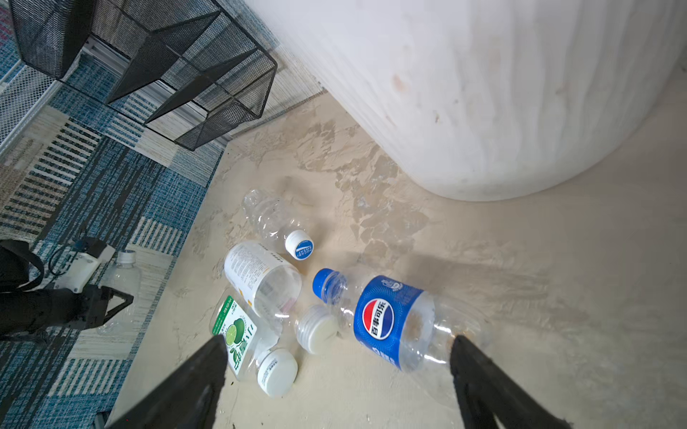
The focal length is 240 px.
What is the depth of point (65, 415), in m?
0.526
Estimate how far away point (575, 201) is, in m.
0.182
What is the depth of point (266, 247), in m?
0.331
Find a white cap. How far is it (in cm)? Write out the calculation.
Pixel: (277, 370)
Endpoints: (264, 359), (291, 386)
Apparent size = sqrt((291 - 264)^2 + (386 - 359)^2) = 38 px
Actual size ≈ 4.1 cm
Depth = focal length * actual size / apparent size = 240 * 4.1 / 38 = 25.9 cm
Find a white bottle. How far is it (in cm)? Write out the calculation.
Pixel: (275, 221)
Endpoints: (261, 241), (292, 210)
Apparent size = sqrt((292 - 261)^2 + (241 - 210)^2) = 44 px
Actual size ≈ 5.7 cm
Depth = focal length * actual size / apparent size = 240 * 5.7 / 44 = 31.1 cm
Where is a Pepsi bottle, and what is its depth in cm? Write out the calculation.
Pixel: (406, 324)
Endpoints: (377, 354), (421, 289)
Apparent size = sqrt((421 - 377)^2 + (354 - 289)^2) = 78 px
Actual size ≈ 5.5 cm
Depth = focal length * actual size / apparent size = 240 * 5.5 / 78 = 16.9 cm
